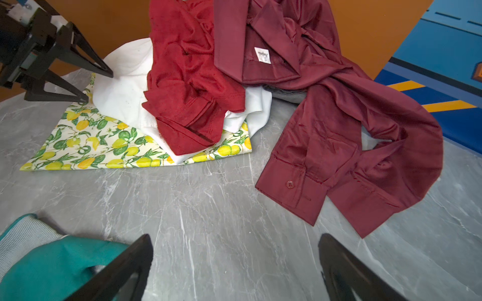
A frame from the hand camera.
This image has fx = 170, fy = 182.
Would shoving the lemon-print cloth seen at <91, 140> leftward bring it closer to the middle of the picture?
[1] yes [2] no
2
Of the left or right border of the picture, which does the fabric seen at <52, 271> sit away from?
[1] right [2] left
1
